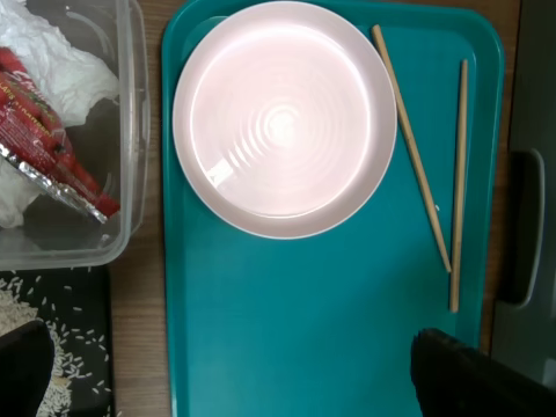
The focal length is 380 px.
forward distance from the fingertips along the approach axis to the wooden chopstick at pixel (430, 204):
0.247 metres
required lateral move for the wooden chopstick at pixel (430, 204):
right
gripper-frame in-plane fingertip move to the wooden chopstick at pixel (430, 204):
right by 0.184 metres, then down by 0.078 metres
